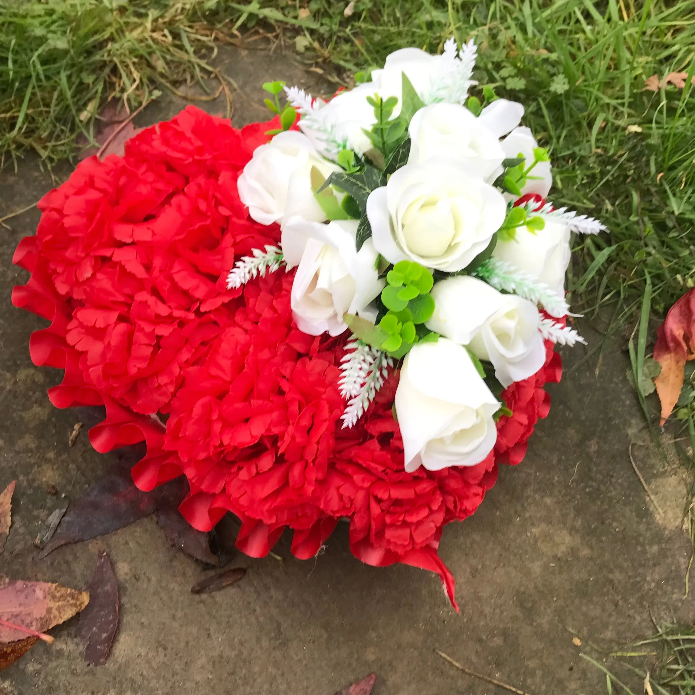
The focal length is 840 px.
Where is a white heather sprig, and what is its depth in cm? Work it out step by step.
Position in the image: (520, 285)
Edge pixels: (480, 265), (568, 309)
Apparent size = sqrt((568 - 480)**2 + (309 - 265)**2) = 98 px
Physical size ~ 4.9 cm
Distance = focal length * physical size / apparent size = 840 * 4.9 / 98 = 42.0 cm
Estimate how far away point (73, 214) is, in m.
0.482
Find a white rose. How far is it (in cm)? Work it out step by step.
Position in the image: (435, 215)
Edge pixels: (368, 218), (506, 212)
Apparent size = sqrt((506 - 368)**2 + (218 - 212)**2) = 138 px
Physical size ~ 6.6 cm
Distance = focal length * physical size / apparent size = 840 * 6.6 / 138 = 40.2 cm
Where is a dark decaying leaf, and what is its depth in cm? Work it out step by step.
Position in the image: (111, 508)
Edge pixels: (39, 555), (183, 479)
Apparent size = sqrt((183 - 39)**2 + (555 - 479)**2) = 163 px
Physical size ~ 10.8 cm
Distance = focal length * physical size / apparent size = 840 * 10.8 / 163 = 55.7 cm
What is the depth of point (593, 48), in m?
0.613
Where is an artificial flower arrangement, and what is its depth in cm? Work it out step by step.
Position in the image: (318, 306)
Edge pixels: (30, 344), (601, 227)
Apparent size = sqrt((601 - 30)**2 + (344 - 227)**2) = 583 px
Physical size ~ 31.1 cm
Distance = focal length * physical size / apparent size = 840 * 31.1 / 583 = 44.8 cm
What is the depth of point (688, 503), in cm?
59.1
